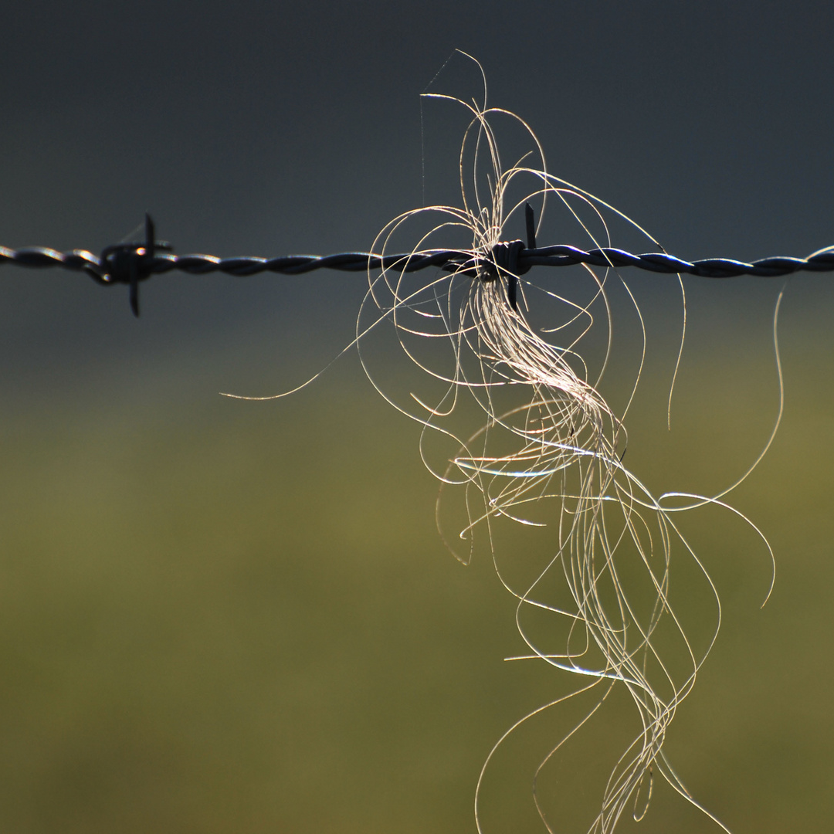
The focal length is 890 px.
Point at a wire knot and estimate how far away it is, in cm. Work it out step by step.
Location: (130, 262)
Endpoints: (113, 283), (153, 221)
Span in pixels = √((153 - 113)² + (283 - 221)²) = 74 px
True span ≈ 1.9 cm
Depth = focal length × true span / span in pixels = 890 × 1.9 / 74 = 22.9 cm
